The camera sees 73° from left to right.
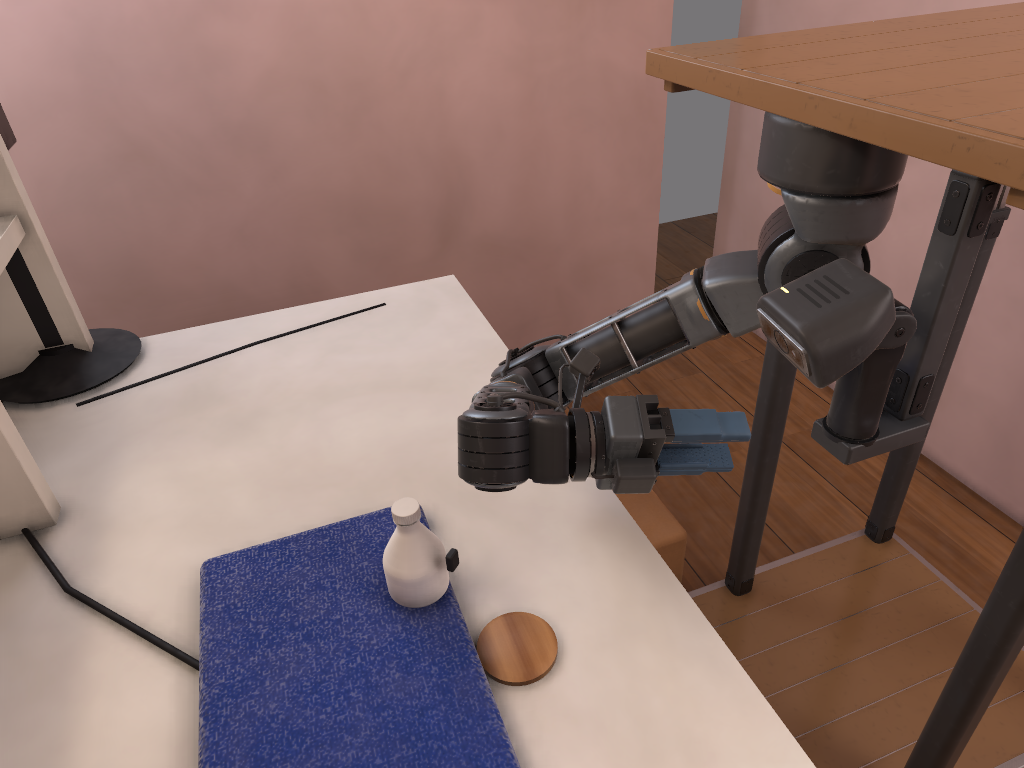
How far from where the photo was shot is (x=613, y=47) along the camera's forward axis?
2296 millimetres

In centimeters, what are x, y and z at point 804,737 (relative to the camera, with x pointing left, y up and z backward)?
(-56.1, -67.8, -133.2)

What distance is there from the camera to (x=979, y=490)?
6.650 feet

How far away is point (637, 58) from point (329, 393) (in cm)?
168.1

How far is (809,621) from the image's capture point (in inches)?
60.82

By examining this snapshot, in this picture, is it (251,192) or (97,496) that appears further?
(251,192)

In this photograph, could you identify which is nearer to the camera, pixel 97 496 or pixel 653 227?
pixel 97 496

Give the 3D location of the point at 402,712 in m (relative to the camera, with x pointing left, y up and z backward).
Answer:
(0.120, -0.361, -0.764)

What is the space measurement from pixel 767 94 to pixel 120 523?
1.084m

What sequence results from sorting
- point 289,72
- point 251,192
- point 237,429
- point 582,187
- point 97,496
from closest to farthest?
point 97,496 < point 237,429 < point 289,72 < point 251,192 < point 582,187

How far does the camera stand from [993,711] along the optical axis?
1354 mm

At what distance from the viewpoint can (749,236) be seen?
108.11 inches

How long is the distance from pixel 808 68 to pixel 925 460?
180.9cm

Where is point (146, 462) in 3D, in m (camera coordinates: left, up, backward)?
(0.637, -0.137, -1.211)

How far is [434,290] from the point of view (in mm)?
1717

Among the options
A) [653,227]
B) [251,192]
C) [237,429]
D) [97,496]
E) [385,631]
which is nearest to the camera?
[385,631]

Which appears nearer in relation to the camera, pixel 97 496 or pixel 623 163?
pixel 97 496

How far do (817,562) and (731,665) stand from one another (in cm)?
98.2

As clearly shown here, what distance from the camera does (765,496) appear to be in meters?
1.444

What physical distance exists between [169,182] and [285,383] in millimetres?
1030

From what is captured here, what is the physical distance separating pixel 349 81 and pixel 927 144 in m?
1.854

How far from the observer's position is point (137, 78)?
1.883 meters

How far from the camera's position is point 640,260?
277.2 cm
